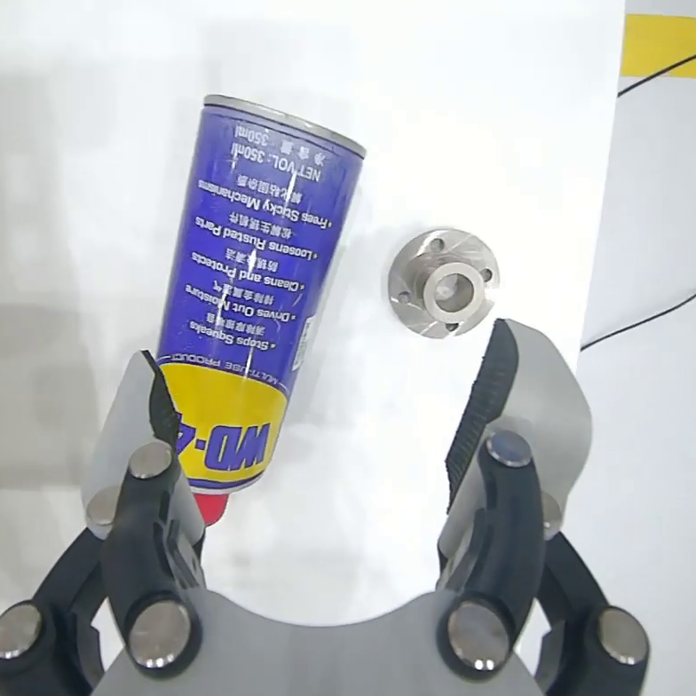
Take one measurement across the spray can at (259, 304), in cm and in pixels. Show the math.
Actual span ≈ 5.9 cm
Edge pixels: (170, 284), (313, 317)
Span in pixels = sqrt((313 - 170)^2 + (317 - 284)^2) = 147 px
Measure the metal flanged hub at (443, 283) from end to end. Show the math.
Actual span ≈ 5.6 cm
Edge pixels: (388, 283), (498, 283)
Span in pixels = 498 - 388 = 110 px
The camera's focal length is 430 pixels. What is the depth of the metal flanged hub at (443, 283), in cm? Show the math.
Distance from the camera = focal length * actual span / span in pixels = 430 * 5.6 / 110 = 21.9 cm
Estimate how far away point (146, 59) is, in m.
0.196
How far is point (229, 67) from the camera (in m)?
0.198
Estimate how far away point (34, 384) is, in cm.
24.6
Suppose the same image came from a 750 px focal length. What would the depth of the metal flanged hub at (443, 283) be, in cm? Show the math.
Distance from the camera = focal length * actual span / span in pixels = 750 * 5.6 / 110 = 38.2 cm
